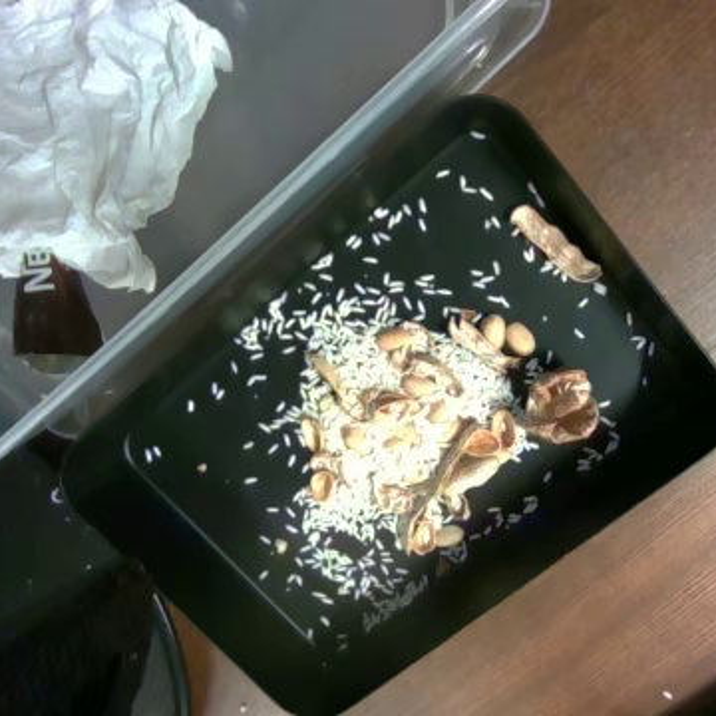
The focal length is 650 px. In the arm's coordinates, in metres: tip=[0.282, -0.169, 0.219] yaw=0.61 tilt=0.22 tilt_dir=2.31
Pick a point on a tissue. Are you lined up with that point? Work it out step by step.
Tissue: at (38, 92)
Spot straight below the gripper: (471, 331)
Error right in the image ≈ -0.162 m
Error up in the image ≈ 0.098 m
Image right, in the arm's axes = (cos(yaw), sin(yaw)) = (cos(0.61), sin(0.61)) = (0.820, 0.573)
Image up, in the arm's axes = (-sin(yaw), cos(yaw)) = (-0.573, 0.820)
Move = error right · image right + error up · image up = -0.162 · (0.820, 0.573) + 0.098 · (-0.573, 0.820) = (-0.189, -0.012) m
New position = tip + move = (0.282, -0.169) + (-0.189, -0.012) = (0.093, -0.181) m
Distance to move = √((-0.189)² + (-0.012)²) = 0.189 m
Lined up (within 0.02 m)? 0.189 ≥ 0.02, so no
